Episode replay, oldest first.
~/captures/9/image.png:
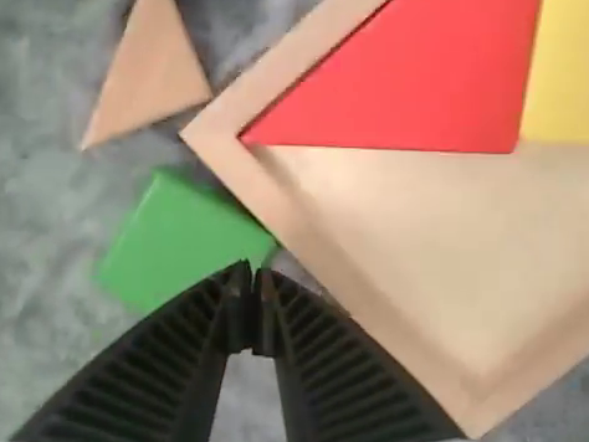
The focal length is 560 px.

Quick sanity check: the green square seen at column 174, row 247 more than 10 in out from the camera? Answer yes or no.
No.
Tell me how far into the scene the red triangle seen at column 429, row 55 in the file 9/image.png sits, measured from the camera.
5.2 in.
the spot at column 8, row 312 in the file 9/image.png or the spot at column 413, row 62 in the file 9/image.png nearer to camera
The spot at column 413, row 62 in the file 9/image.png.
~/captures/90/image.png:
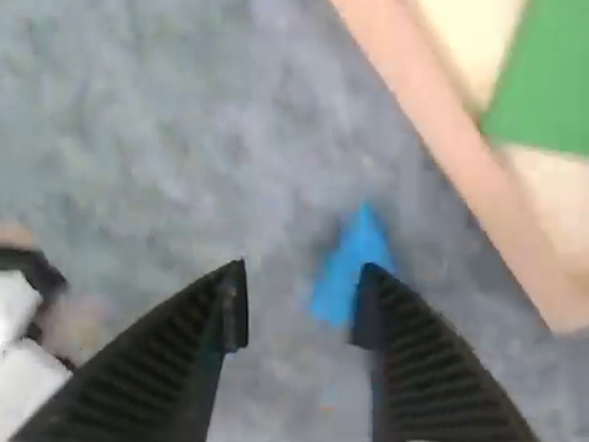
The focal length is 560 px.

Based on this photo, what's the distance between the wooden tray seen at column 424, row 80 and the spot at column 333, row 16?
0.9 in.
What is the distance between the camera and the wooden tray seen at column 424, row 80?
4.2 in.
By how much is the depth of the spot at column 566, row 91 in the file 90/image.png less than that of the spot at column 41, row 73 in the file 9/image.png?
1.4 in.
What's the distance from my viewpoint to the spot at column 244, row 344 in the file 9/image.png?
4.6 in.
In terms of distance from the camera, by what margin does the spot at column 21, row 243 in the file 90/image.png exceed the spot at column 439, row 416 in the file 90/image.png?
2.8 in.
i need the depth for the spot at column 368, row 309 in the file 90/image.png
4.6 in.
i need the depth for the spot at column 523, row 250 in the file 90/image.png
4.9 in.
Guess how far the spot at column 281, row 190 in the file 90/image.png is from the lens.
5.3 in.
